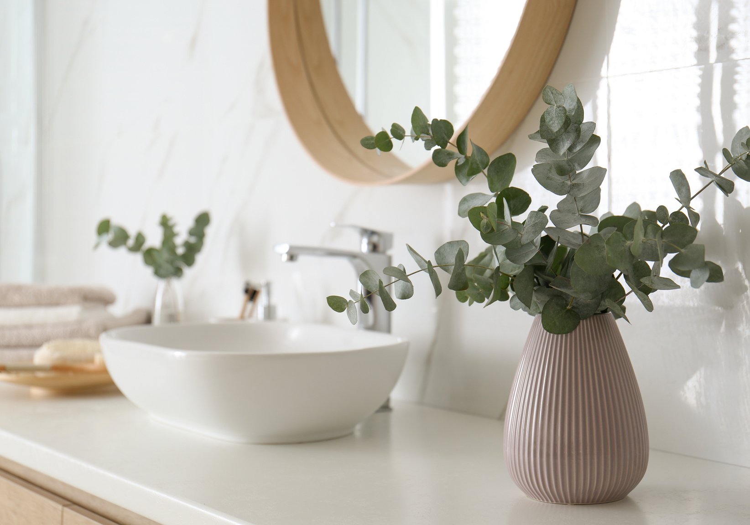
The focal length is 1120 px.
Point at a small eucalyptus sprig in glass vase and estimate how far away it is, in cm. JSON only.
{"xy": [164, 253], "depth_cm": 206.9}
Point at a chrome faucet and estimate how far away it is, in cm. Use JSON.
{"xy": [359, 263], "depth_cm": 168.9}
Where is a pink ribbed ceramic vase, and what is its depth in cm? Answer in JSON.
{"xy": [575, 416], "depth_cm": 121.8}
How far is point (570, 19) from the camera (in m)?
1.504
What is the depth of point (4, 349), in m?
1.988
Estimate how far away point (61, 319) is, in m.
2.038
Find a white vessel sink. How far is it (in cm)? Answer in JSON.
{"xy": [256, 377], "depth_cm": 140.7}
